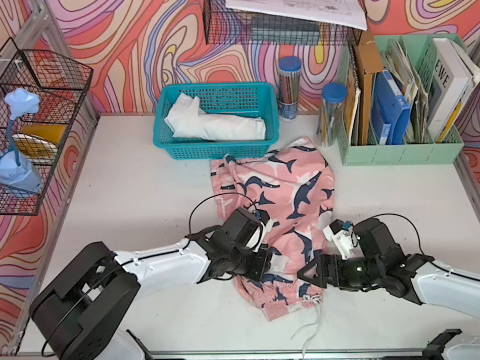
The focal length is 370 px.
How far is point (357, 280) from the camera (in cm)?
75.6
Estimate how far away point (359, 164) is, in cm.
107.8
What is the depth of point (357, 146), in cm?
104.3
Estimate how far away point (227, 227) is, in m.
0.710
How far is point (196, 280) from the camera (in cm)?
62.4
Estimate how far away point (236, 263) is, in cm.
73.8
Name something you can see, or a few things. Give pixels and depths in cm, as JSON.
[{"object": "teal plastic basket", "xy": [194, 120], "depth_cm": 112.1}, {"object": "yellow item in basket", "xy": [41, 143], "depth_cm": 71.9}, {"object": "white yellow book", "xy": [457, 75], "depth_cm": 94.4}, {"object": "white folded cloth", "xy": [186, 119], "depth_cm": 111.7}, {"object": "blue binder folder", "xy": [391, 107], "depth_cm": 97.0}, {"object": "black wire side basket", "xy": [13, 139], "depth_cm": 71.5}]
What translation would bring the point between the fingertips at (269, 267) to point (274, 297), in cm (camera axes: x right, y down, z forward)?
1.0, 4.6, -6.4
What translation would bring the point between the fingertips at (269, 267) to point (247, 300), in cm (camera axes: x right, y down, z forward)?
-5.1, 6.2, -4.0
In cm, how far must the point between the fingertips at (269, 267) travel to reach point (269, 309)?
9.4
